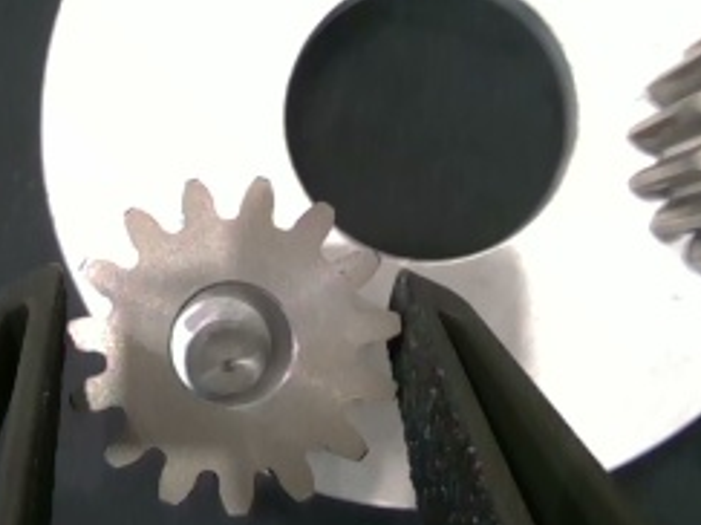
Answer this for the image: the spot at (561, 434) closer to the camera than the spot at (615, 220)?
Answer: yes
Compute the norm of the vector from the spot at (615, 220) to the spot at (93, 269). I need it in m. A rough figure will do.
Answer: 0.10 m
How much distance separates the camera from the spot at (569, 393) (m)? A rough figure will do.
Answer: 0.17 m
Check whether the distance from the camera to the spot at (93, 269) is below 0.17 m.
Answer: yes
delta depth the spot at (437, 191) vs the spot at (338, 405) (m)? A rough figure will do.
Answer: 0.06 m
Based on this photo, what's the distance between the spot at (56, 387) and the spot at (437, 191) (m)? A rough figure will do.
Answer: 0.10 m
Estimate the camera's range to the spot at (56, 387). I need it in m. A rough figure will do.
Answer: 0.10 m
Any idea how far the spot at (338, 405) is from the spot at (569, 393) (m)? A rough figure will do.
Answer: 0.07 m
